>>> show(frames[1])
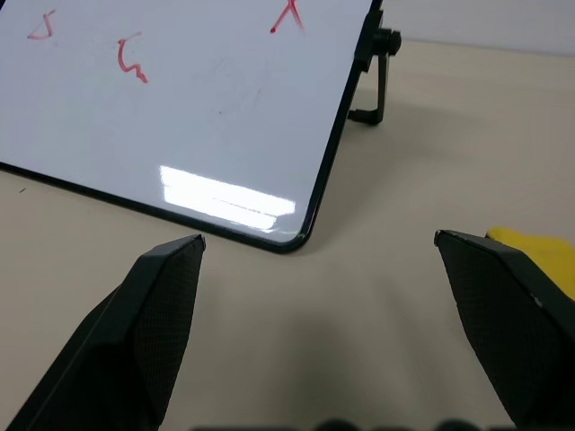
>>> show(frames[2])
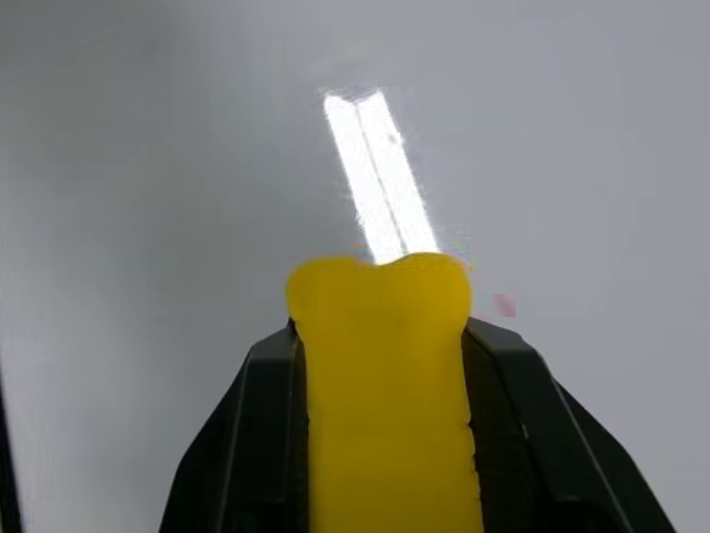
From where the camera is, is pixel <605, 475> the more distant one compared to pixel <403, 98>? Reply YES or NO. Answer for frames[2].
NO

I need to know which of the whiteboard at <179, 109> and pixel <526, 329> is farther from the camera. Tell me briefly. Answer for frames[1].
The whiteboard at <179, 109> lies farther out.

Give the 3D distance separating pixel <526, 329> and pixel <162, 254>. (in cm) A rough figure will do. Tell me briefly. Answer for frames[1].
Close to 8 centimeters.

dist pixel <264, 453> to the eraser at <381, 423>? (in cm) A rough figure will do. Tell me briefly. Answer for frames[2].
Around 2 centimeters.

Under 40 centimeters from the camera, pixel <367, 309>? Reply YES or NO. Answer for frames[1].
YES

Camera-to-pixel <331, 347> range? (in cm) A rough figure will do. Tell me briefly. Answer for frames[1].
The camera is 15 centimeters from pixel <331, 347>.

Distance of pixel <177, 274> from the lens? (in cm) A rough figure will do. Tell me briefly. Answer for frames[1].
Close to 8 centimeters.

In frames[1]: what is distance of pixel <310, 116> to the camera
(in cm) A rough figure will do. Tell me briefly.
Approximately 19 centimeters.

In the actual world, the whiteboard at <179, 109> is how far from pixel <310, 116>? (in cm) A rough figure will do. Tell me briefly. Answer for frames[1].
8 centimeters

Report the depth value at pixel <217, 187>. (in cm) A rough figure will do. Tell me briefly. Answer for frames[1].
About 19 centimeters.

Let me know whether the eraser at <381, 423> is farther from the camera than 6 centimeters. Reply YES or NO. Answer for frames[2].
YES

